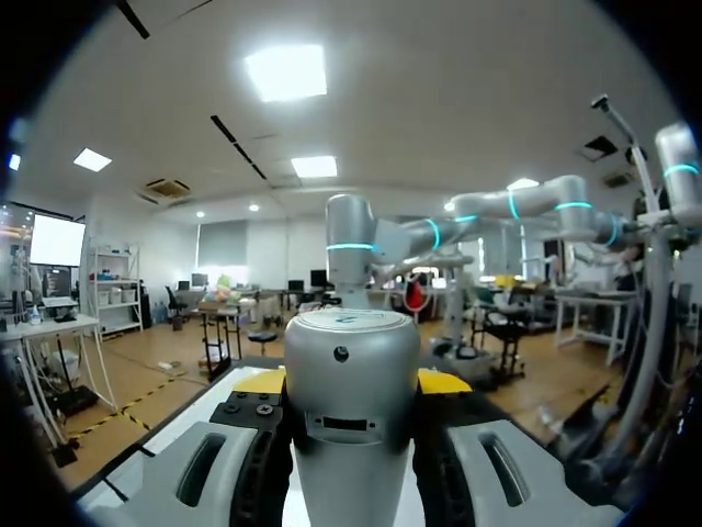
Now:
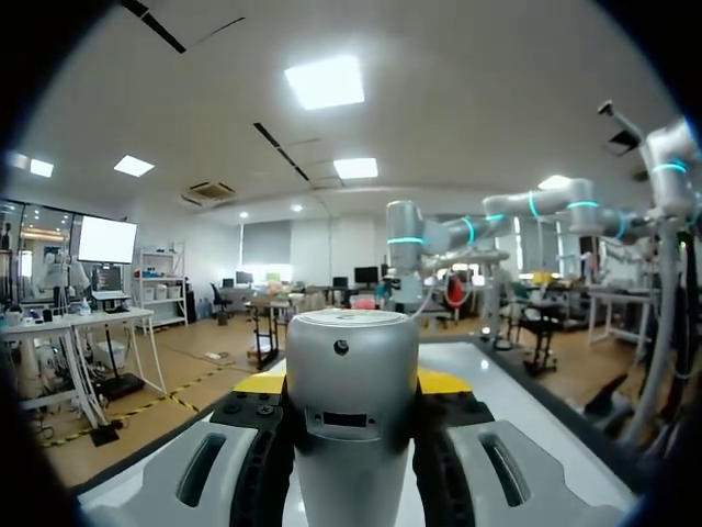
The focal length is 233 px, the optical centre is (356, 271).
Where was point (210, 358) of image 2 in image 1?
[162, 368]
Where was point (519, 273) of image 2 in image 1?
[481, 276]
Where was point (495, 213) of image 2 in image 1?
[466, 214]
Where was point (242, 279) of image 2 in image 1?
[198, 281]
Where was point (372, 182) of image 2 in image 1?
[331, 182]
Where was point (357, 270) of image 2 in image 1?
[313, 273]
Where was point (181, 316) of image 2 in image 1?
[136, 321]
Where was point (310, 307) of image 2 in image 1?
[266, 313]
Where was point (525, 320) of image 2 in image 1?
[490, 324]
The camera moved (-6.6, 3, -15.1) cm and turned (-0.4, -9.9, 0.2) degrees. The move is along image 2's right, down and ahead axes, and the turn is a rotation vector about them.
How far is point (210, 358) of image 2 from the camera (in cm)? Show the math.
Match in image 1: (162, 368)
Lens distortion: too large to triangulate
Depth ≈ 231.8 cm
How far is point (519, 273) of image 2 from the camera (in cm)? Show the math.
Match in image 1: (481, 276)
Lens distortion: too large to triangulate
Depth ≈ 406.0 cm
